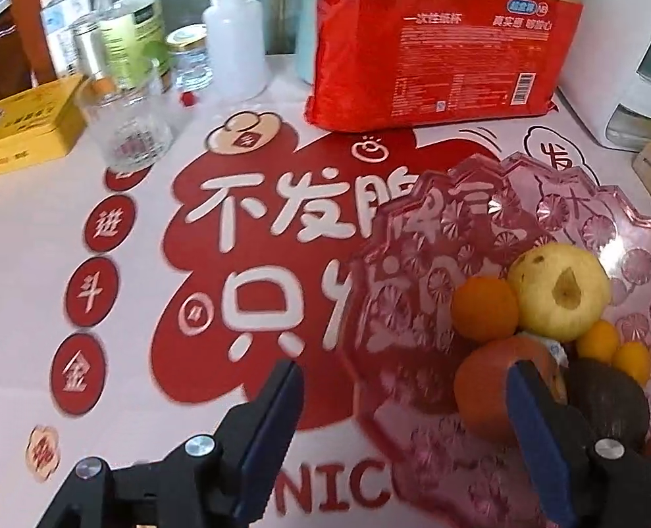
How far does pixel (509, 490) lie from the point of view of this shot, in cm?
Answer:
Roughly 17.7 centimeters from the viewpoint.
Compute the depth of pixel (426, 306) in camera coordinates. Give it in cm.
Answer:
Roughly 25.1 centimeters from the viewpoint.
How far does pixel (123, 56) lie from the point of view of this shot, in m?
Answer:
0.357 meters.
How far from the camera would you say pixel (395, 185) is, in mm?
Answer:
Looks like 343 millimeters.
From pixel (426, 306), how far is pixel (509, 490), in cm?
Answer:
About 12.5 centimeters, straight-line.
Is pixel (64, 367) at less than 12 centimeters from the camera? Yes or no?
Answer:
no
